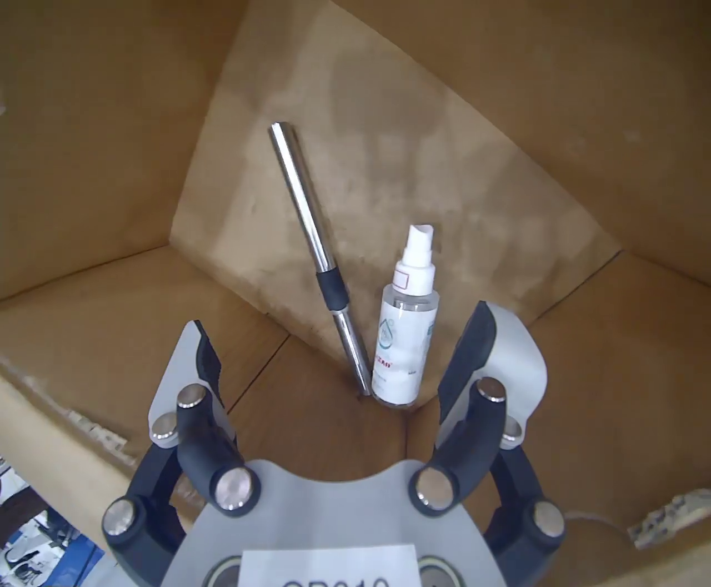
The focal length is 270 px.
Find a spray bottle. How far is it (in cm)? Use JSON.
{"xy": [406, 340], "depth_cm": 19.8}
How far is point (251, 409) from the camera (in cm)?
18.0
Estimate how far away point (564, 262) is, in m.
0.182
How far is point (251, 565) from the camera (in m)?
0.046
